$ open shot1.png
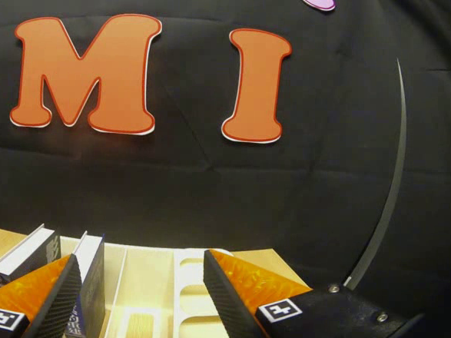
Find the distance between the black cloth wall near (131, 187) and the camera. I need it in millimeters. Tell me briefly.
The camera is 507 millimetres from the black cloth wall near (131, 187).
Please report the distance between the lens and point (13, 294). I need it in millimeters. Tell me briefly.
68 millimetres or so.
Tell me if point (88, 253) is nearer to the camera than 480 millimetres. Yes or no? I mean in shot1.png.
yes
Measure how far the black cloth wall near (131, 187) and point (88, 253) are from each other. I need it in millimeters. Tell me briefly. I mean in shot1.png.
About 276 millimetres.
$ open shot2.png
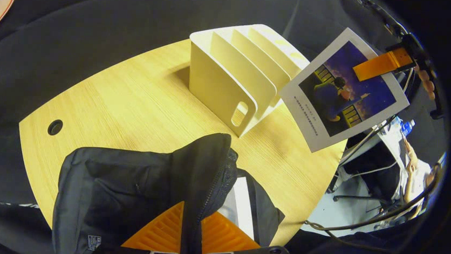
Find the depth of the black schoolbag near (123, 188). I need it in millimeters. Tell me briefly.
I'd say 274 millimetres.
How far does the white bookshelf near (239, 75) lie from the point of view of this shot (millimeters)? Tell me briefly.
Roughly 461 millimetres.
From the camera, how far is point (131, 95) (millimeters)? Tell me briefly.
The depth is 462 millimetres.
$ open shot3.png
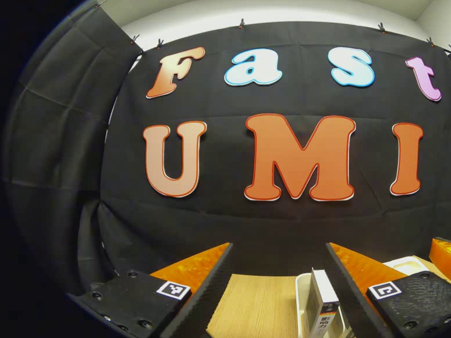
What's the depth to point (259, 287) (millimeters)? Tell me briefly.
Roughly 560 millimetres from the viewpoint.
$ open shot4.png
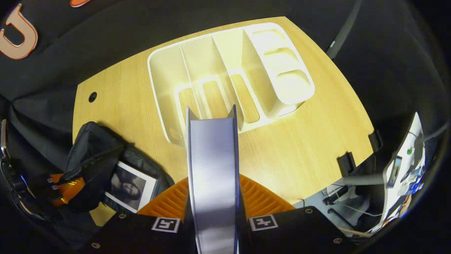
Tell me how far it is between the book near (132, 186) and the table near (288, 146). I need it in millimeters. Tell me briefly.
Straight line: 439 millimetres.
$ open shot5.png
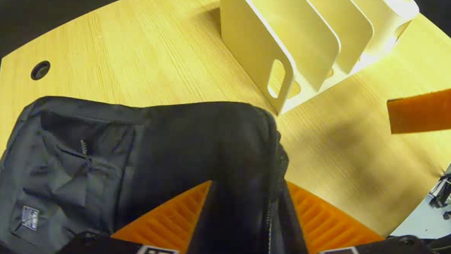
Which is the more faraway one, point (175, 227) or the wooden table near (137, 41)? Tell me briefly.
The wooden table near (137, 41) sits farther back.
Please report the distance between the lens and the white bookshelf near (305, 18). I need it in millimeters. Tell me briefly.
Roughly 347 millimetres.
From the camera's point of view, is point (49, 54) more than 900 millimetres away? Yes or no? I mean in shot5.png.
no
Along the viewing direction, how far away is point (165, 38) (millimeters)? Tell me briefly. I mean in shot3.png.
It's about 794 millimetres away.
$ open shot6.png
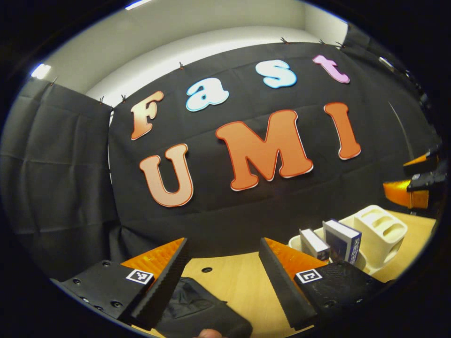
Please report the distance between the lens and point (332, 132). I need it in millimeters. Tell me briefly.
Point (332, 132) sits about 538 millimetres away.
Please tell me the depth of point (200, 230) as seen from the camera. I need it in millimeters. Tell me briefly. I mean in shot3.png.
The depth is 721 millimetres.
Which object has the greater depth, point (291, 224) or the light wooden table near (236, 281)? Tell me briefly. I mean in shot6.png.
Point (291, 224) is the farther one.
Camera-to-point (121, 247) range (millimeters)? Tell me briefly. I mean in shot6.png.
That's 707 millimetres.
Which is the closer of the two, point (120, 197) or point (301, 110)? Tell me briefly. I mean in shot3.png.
Point (301, 110) is nearer the lens.
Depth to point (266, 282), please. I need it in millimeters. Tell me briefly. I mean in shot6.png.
Approximately 388 millimetres.
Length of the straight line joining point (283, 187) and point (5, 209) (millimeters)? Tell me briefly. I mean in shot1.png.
Roughly 748 millimetres.
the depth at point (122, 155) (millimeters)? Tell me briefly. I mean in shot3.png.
Its depth is about 822 millimetres.
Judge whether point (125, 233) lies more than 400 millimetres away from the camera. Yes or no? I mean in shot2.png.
no
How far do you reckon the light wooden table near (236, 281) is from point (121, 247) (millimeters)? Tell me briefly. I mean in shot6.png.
roughly 813 millimetres
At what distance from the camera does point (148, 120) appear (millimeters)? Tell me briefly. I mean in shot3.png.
771 millimetres or so.
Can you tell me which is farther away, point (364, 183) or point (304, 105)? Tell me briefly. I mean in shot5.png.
Looks like point (304, 105).
